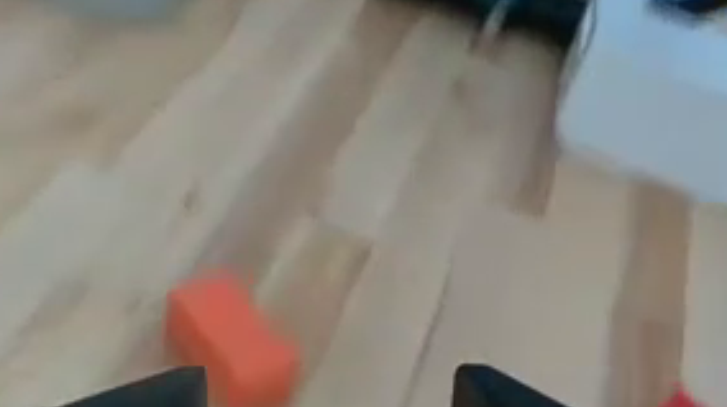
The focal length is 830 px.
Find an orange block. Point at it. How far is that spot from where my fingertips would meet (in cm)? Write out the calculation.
Where the fingertips would meet: pixel (333, 406), depth ≈ 11.0 cm
Orange block: pixel (223, 339), depth ≈ 36.4 cm
Forward = object depth − fingertip depth = 36.4 − 11.0 = 25.4 cm
Right of the fingertips ≈ -2.5 cm
Down from the fingertips ≈ 1.5 cm
Distance = √(forward² + right² + down²) = √(25.4² + (-2.5)² + 1.5²) = 25.6 cm
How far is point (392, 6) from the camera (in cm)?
64.9
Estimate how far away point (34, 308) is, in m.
0.393
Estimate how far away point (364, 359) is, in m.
0.409
